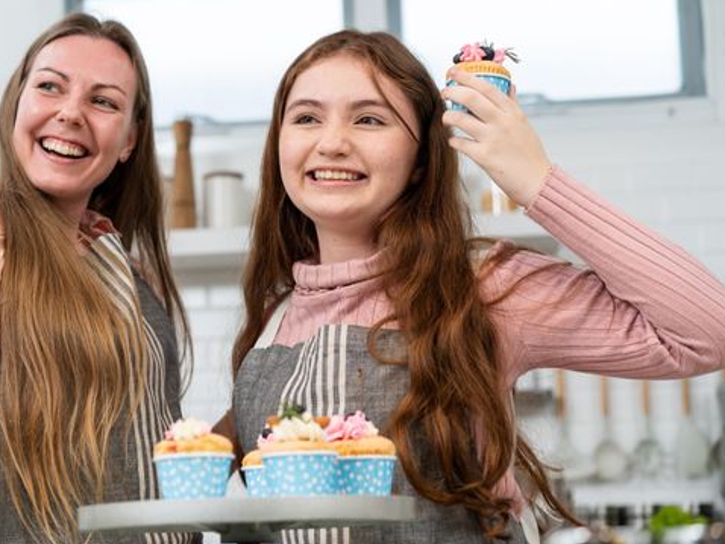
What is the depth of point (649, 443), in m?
4.297
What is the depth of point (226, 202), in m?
4.398
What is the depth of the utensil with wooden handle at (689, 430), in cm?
423.4
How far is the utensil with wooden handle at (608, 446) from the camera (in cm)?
430.9
